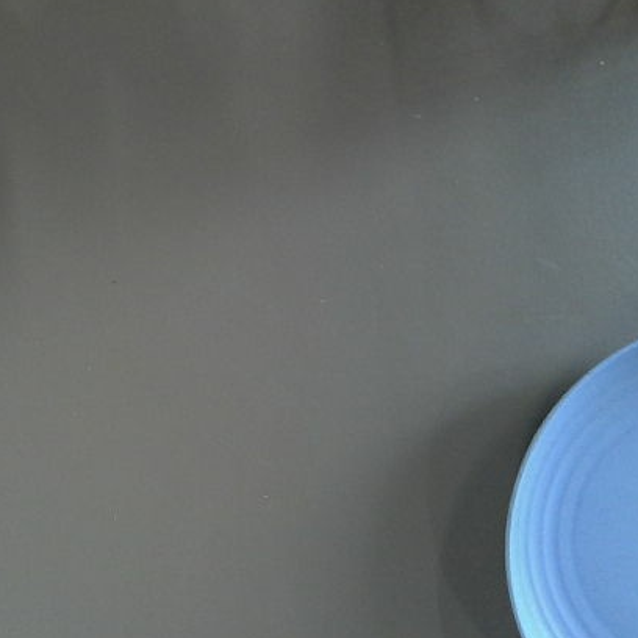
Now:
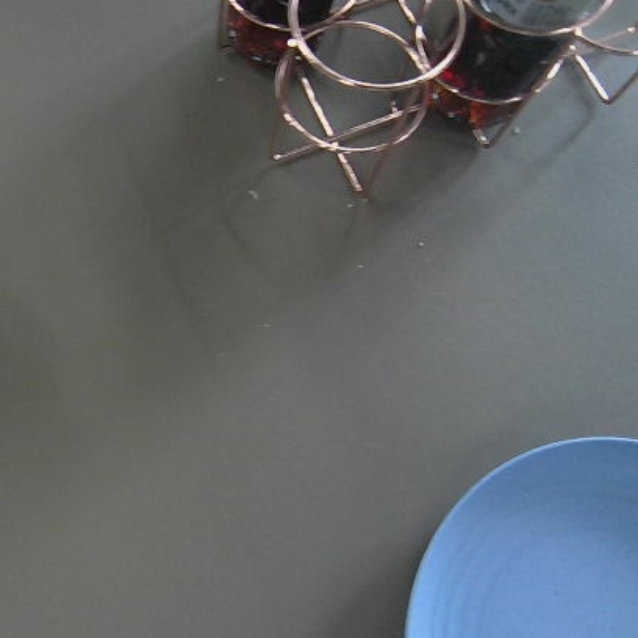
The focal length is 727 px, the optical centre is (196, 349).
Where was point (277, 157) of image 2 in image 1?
out of view
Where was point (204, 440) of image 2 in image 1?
[368, 201]
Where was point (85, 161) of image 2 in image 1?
out of view
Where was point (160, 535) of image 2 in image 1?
[293, 284]
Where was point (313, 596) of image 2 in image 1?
[429, 391]
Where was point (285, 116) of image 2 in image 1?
out of view
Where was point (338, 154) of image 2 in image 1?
out of view
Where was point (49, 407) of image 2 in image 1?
[214, 116]
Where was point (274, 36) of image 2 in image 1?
out of view
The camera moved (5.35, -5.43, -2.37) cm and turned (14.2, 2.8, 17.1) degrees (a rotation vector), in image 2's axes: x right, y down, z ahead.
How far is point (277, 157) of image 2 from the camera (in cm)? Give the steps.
In image 1: out of view, so can't triangulate
Depth by eye ≈ 46.1 cm
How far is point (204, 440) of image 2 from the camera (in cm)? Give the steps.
In image 1: (368, 201)
Lens distortion: small
Without the rotation = (368, 201) rotated by (-14.2, -2.8, -17.1) degrees = (304, 344)
Parallax in x = 304 − 204 = 100 px
Pixels from centre = 304 − 196 = 108 px
Depth = (focal length × move right − pixels from centre × move ahead) ÷ parallax = (727 × 5.35 − 108 × (-2.37)) ÷ 100 = (3889.45 − (-255.96)) ÷ 100 = 4145.41 ÷ 100 = 41.5 cm
